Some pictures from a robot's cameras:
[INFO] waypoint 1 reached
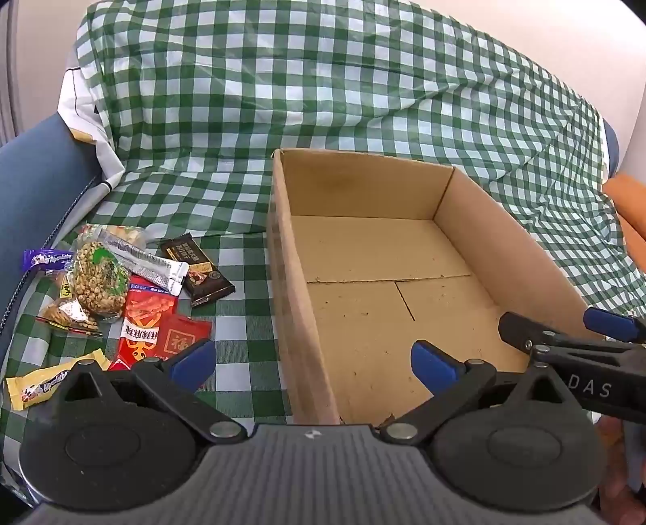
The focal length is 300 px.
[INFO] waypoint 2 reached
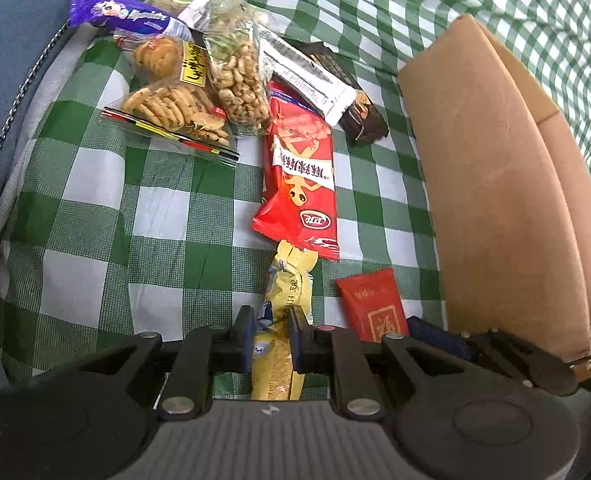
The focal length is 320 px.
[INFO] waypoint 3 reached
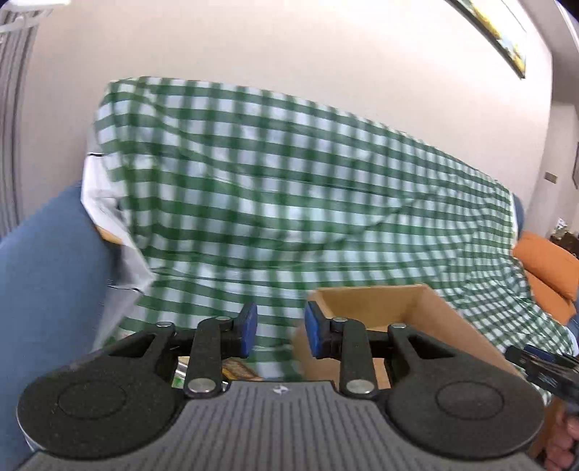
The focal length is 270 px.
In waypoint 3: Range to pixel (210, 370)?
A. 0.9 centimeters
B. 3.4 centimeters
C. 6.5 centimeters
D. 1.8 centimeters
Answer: C
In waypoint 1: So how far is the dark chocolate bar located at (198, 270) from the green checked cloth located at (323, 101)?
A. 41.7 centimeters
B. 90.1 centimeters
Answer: A
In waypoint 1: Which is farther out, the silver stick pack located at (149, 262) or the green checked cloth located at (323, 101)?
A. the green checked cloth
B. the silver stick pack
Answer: A
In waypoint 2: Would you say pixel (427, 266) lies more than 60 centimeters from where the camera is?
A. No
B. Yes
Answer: A
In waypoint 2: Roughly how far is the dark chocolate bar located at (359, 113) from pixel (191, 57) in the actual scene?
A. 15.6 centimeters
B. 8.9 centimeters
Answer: A
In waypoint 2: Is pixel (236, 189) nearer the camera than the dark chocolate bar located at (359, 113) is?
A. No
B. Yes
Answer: B
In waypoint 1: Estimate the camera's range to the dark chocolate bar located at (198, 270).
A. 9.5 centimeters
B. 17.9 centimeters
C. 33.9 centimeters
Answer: C
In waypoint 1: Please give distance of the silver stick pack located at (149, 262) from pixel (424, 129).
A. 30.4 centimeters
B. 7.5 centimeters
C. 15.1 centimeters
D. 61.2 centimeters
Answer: D
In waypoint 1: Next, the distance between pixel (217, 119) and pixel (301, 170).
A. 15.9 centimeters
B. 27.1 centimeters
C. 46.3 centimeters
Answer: B
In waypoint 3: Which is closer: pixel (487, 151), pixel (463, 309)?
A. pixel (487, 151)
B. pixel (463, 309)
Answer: B
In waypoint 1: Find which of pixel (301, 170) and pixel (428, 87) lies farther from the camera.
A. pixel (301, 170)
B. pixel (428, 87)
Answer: B
